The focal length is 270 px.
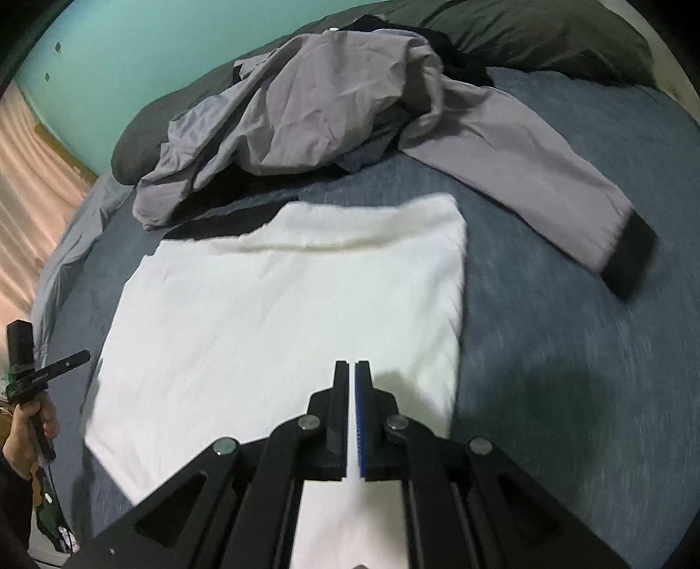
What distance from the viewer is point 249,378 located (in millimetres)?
181

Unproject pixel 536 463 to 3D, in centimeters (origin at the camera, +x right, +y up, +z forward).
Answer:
(10.5, -9.2, 10.4)

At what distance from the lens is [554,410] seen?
11.3 cm

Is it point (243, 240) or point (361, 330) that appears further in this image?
point (243, 240)

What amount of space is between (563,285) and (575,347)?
0.045 m

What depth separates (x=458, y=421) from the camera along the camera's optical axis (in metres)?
0.134

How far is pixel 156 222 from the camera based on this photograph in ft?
1.214

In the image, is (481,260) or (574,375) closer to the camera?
(574,375)

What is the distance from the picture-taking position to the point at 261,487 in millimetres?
52

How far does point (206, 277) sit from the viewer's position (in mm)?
258

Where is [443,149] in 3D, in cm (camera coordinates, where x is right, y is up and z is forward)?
(10.0, 16.2, 24.5)

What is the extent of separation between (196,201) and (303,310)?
12.27 inches

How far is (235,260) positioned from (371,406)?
0.713 ft

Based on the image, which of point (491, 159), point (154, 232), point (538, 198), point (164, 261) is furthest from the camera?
point (154, 232)

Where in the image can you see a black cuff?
[630,258]

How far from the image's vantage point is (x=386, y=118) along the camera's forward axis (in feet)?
0.867

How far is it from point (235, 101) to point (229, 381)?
315 mm

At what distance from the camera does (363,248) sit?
0.682 feet
